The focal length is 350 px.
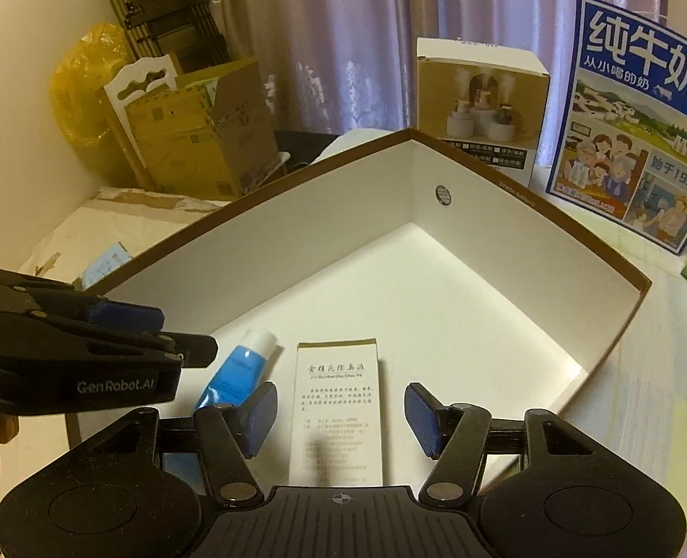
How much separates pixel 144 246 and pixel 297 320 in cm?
79.0

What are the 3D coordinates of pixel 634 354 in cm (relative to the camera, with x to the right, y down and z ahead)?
(27.9, 6.6, 24.5)

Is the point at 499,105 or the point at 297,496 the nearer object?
the point at 297,496

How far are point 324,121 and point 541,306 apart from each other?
1514mm

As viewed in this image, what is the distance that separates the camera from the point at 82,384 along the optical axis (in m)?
0.08

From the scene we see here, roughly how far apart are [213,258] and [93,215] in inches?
46.94

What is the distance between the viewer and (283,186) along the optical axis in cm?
26.9

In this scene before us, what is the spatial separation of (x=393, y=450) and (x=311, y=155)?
1.36 m

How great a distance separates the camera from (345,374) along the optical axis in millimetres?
237

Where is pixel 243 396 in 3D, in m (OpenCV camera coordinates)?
(-0.078, 0.090, 0.254)

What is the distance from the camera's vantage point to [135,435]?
0.07 m

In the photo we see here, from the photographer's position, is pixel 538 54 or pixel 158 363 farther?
pixel 538 54

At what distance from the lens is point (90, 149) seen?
1.11 meters

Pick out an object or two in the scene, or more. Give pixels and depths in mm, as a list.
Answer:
- tube (238, 380): 258 mm

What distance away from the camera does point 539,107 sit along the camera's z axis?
0.28 m

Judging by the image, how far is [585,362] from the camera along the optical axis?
9.38 inches

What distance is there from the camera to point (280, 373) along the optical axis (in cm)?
28.1

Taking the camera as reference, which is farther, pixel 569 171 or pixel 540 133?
pixel 569 171
